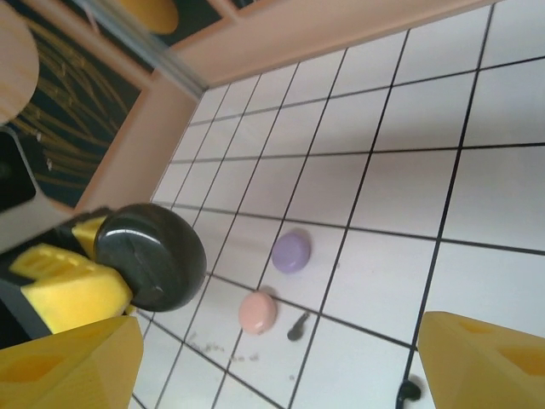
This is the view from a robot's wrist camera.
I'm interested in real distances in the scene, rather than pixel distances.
how far is it the point at (432, 44) to the point at (522, 120) Roughly 17.0 centimeters.
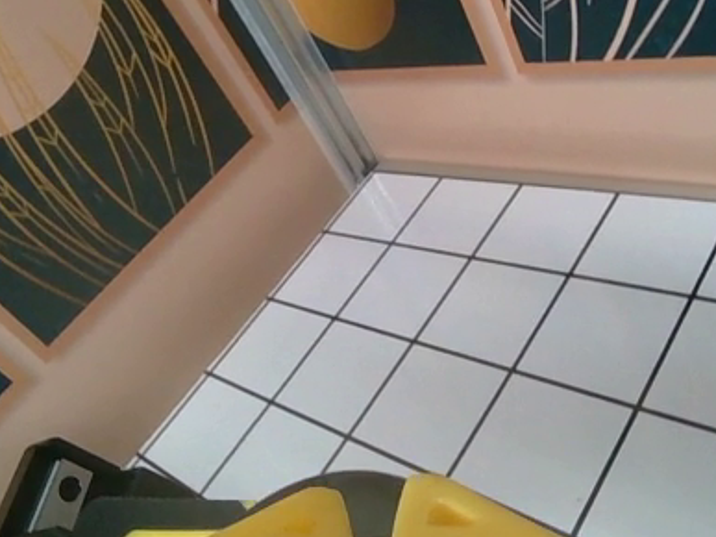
how far is it the point at (128, 393) to the point at (674, 34) Roughly 59.3 centimeters.
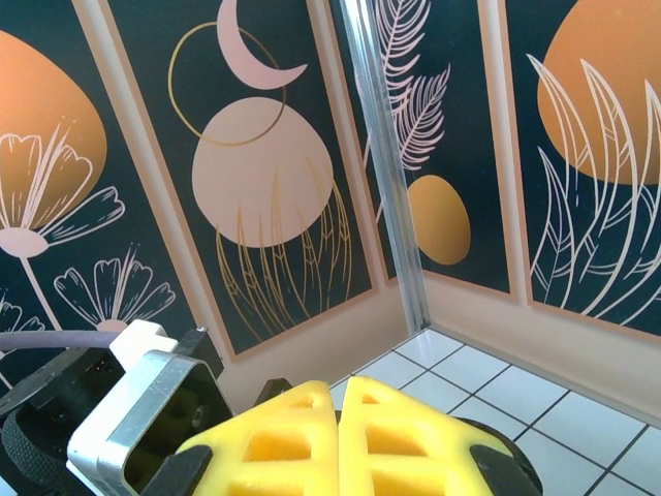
how far is it the point at (280, 437) to the point at (639, 398) Roughly 66.8 centimeters.
